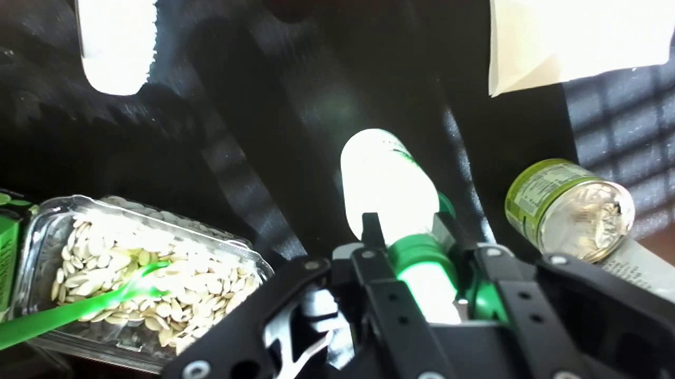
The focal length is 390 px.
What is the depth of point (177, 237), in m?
0.31
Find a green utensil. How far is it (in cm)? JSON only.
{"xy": [24, 328], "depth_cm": 27.2}
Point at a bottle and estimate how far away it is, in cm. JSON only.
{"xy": [387, 186], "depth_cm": 19.4}
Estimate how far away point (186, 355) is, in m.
0.09
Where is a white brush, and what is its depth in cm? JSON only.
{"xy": [118, 29], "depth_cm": 24.9}
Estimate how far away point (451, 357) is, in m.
0.09
